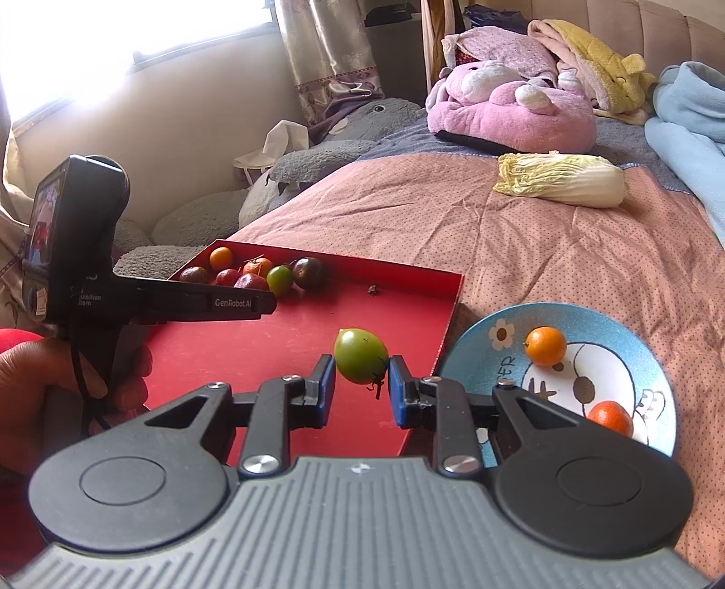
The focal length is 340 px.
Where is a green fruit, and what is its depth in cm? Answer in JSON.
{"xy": [360, 356], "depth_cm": 14.0}
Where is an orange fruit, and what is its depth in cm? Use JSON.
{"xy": [545, 345], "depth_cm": 24.8}
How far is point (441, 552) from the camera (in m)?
0.035
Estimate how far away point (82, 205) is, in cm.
10.9
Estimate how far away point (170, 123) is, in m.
1.074
